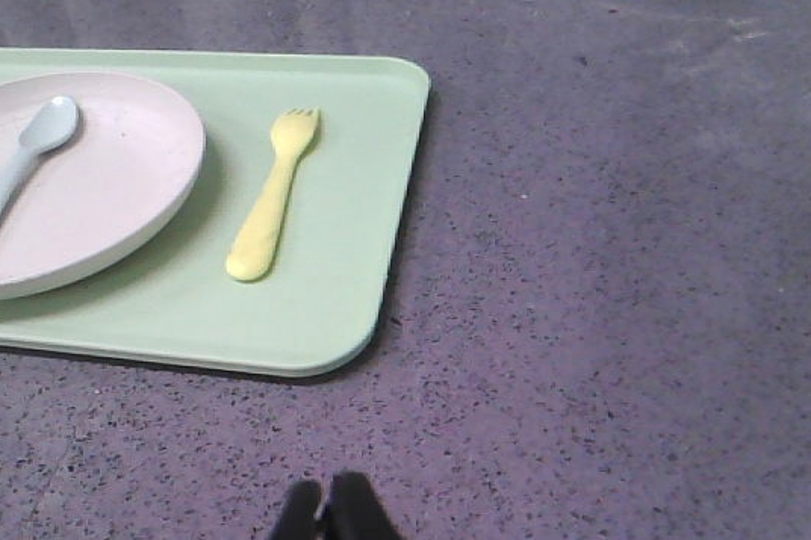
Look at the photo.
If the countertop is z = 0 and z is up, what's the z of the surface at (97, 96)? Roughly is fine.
17 mm
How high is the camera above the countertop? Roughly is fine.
250 mm
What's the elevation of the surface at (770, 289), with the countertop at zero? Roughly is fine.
0 mm
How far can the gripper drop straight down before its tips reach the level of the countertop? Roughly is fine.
143 mm
